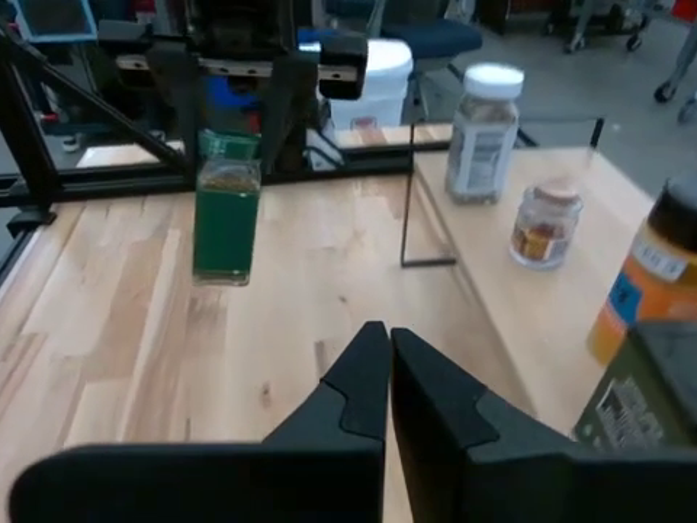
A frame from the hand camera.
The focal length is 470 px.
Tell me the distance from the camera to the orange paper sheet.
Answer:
I can't spot any orange paper sheet.
is there a green-lidded spice jar here
(yes/no)
Answer:
Yes.
